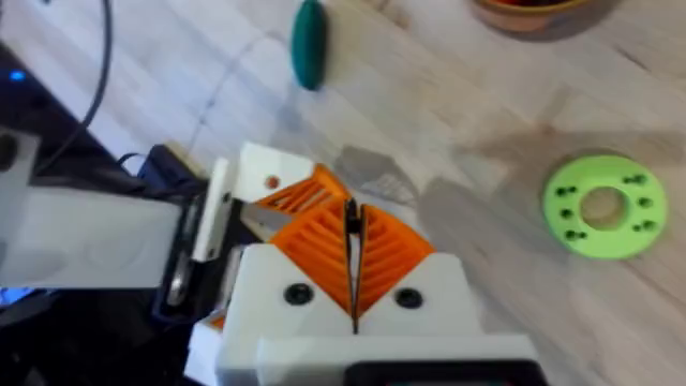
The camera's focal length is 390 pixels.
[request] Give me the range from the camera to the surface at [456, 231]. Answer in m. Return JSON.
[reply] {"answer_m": 0.392}
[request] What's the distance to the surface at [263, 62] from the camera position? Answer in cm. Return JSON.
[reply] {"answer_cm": 44.7}
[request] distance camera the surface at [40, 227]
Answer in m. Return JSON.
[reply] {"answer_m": 0.203}
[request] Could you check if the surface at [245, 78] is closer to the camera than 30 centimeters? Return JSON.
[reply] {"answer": false}
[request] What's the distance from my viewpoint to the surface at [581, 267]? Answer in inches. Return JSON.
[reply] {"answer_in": 14.1}
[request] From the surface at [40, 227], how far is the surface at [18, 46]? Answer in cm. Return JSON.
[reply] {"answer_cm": 55.7}
